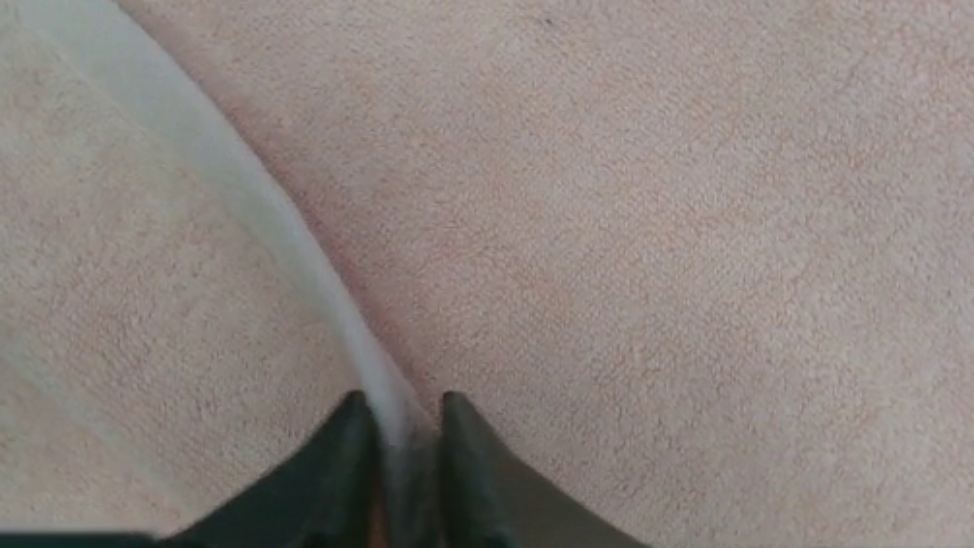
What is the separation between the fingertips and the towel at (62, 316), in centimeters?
7.5 centimeters

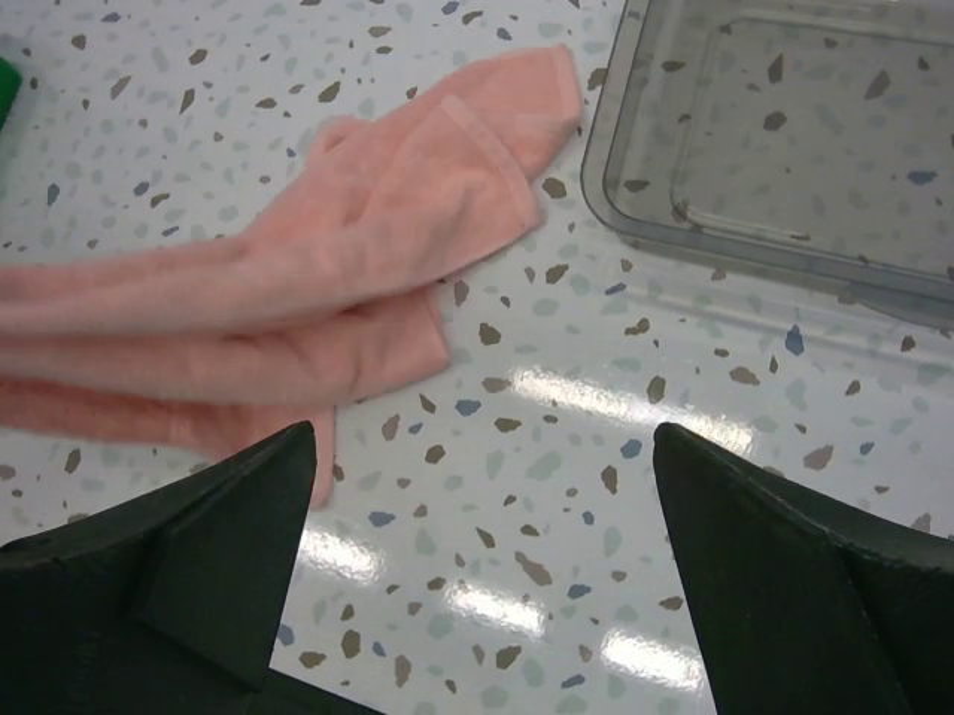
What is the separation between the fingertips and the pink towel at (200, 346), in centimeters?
37.6 centimeters

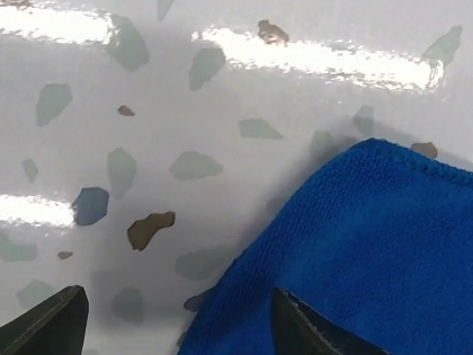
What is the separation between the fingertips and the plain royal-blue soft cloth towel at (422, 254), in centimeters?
9.2 centimeters

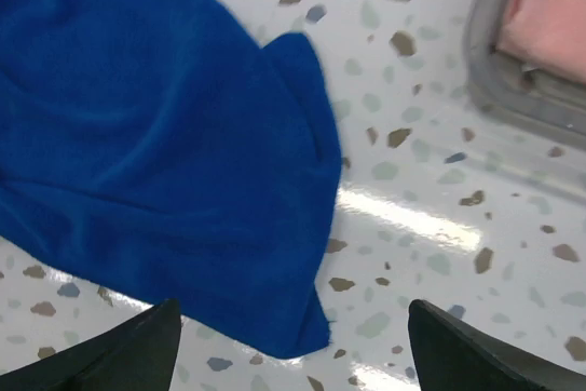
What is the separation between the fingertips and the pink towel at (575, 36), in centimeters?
29.0 centimeters

